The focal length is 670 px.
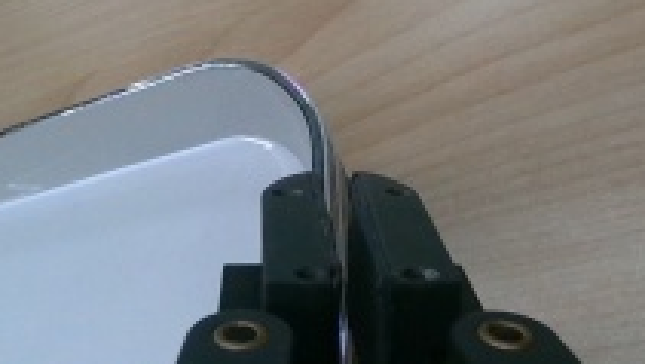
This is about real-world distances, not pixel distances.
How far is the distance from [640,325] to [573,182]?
0.03m

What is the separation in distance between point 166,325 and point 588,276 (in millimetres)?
86

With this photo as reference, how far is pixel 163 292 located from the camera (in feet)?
0.49

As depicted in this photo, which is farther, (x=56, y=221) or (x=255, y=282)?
(x=56, y=221)

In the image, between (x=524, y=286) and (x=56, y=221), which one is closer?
(x=524, y=286)

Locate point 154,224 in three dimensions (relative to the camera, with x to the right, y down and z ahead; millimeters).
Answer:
(-42, 11, 161)

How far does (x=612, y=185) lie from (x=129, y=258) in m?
0.11

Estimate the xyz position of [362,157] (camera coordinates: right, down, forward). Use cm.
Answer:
(0.9, -0.6, 16.1)

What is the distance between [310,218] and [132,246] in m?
0.09

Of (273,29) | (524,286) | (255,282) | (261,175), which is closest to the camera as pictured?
(255,282)

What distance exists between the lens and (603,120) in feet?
0.47

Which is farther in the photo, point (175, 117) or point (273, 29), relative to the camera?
point (273, 29)

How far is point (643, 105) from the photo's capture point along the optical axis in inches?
5.60

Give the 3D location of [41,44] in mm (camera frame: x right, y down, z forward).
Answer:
(-102, -50, 234)

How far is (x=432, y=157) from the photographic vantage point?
154 mm

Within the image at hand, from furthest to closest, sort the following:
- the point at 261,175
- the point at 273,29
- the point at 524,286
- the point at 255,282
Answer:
the point at 273,29, the point at 261,175, the point at 524,286, the point at 255,282

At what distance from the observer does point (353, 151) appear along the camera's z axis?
16.3cm

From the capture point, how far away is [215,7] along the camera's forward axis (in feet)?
0.68

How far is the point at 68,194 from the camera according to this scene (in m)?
0.17

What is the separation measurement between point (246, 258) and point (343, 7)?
8.1 cm

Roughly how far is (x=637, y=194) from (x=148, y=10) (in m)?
0.16

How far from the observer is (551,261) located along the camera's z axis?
0.13 meters

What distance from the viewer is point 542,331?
0.07 meters
